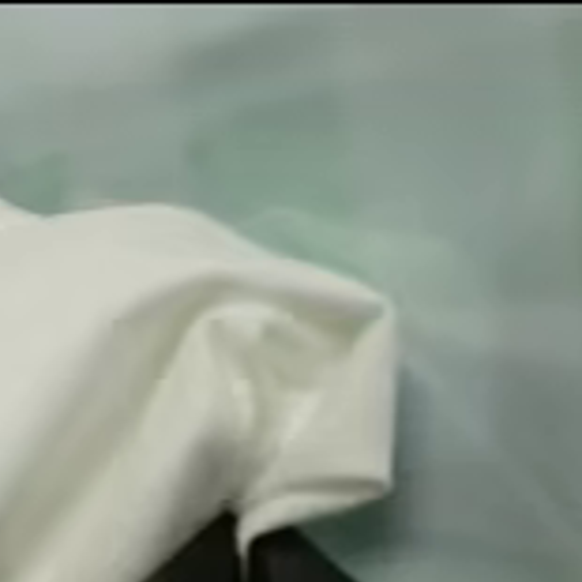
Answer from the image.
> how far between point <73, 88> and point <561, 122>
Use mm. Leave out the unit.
101
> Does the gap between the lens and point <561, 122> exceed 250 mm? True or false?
False
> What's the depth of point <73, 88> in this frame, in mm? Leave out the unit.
178
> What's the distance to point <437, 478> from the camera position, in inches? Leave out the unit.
5.7
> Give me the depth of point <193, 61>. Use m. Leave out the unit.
0.157
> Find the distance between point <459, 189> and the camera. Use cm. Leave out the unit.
13.1
